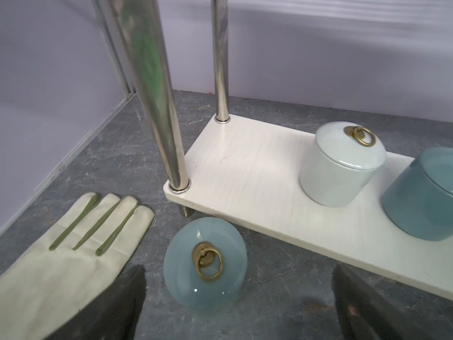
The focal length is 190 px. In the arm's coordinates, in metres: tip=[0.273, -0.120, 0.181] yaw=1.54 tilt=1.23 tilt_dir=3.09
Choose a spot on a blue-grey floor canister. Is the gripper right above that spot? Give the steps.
Blue-grey floor canister: at (204, 263)
Going straight down, the gripper lands at: (225, 324)
Offset right in the image ≈ -0.023 m
Offset up in the image ≈ 0.031 m
Image right, in the arm's axes = (cos(yaw), sin(yaw)) = (cos(1.54), sin(1.54)) = (0.031, 1.000)
Image up, in the arm's axes = (-sin(yaw), cos(yaw)) = (-1.000, 0.031)
Move = offset right * image right + offset up * image up = -0.023 * (0.031, 1.000) + 0.031 * (-1.000, 0.031) = (-0.032, -0.022) m
Goal = tip + move = (0.273, -0.120) + (-0.032, -0.022) = (0.241, -0.142) m
Length of the move = sqrt((-0.032)^2 + (-0.022)^2) = 0.039 m
Lined up (within 0.02 m)? 0.039 >= 0.02, so no
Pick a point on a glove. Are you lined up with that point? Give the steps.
Glove: at (57, 265)
Going straight down, the gripper lands at: (225, 324)
Offset right in the image ≈ -0.216 m
Offset up in the image ≈ 0.053 m
Image right, in the arm's axes = (cos(yaw), sin(yaw)) = (cos(1.54), sin(1.54)) = (0.031, 1.000)
Image up, in the arm's axes = (-sin(yaw), cos(yaw)) = (-1.000, 0.031)
Move = offset right * image right + offset up * image up = -0.216 * (0.031, 1.000) + 0.053 * (-1.000, 0.031) = (-0.060, -0.214) m
Goal = tip + move = (0.273, -0.120) + (-0.060, -0.214) = (0.213, -0.334) m
Length of the move = sqrt((-0.060)^2 + (-0.214)^2) = 0.222 m
Lined up (within 0.02 m)? 0.222 >= 0.02, so no
